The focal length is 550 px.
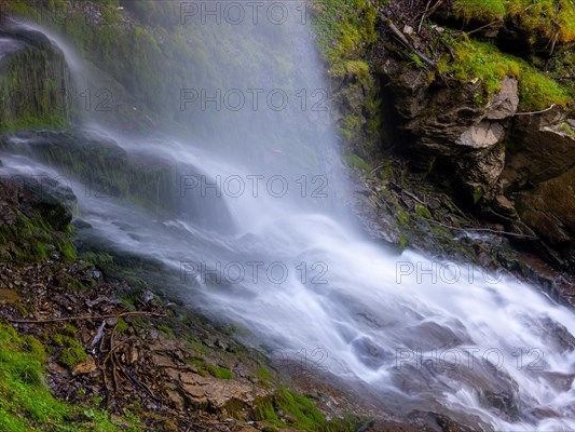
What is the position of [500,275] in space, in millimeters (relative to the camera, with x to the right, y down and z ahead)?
(4418, 1245, 11458)

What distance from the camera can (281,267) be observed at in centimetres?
862

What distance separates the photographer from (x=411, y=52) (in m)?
11.4

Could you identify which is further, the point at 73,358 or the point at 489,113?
the point at 489,113

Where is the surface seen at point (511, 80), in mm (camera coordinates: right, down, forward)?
(4865, -2935, 11952)

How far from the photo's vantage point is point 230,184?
1004 centimetres

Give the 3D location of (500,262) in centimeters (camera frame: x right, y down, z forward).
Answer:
(458, 101, 1189)

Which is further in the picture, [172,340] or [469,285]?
[469,285]

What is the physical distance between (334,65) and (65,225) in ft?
22.4

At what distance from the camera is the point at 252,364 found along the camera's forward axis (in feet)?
18.1

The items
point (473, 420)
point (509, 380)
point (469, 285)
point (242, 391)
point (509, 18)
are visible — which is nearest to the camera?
point (242, 391)

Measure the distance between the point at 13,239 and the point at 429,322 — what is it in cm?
598

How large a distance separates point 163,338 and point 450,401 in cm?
365

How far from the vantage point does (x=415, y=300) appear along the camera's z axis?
30.2 feet

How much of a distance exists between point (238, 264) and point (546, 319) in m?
5.93

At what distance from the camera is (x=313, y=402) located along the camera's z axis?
17.9ft

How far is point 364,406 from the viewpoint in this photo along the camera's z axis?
19.2 feet

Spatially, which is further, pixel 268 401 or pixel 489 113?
pixel 489 113

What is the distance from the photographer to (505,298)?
34.4ft

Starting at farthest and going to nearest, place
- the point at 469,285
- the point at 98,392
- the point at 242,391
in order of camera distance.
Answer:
the point at 469,285 → the point at 242,391 → the point at 98,392

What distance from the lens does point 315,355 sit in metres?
6.72

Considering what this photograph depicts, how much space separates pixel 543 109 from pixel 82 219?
9874 mm

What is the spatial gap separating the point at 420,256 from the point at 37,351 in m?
8.09
